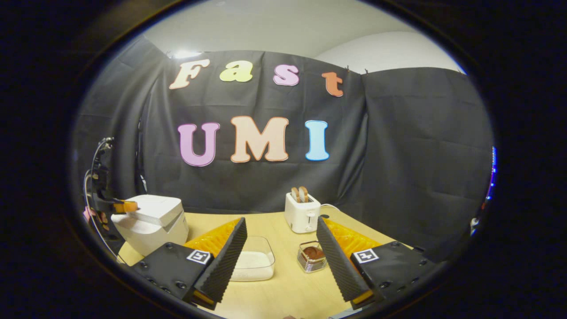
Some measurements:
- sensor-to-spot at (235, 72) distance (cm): 74
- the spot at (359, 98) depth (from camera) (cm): 103
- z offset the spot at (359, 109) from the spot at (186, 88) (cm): 36
